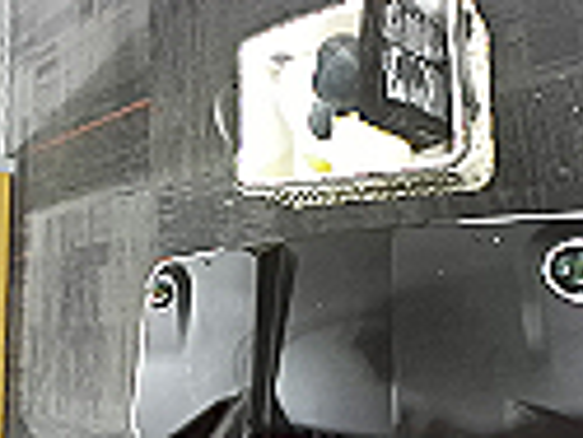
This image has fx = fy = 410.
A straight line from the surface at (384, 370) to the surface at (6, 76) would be 184.9 cm long.
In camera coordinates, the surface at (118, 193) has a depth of 118.1 cm.
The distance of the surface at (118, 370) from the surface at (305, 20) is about 98.2 cm.
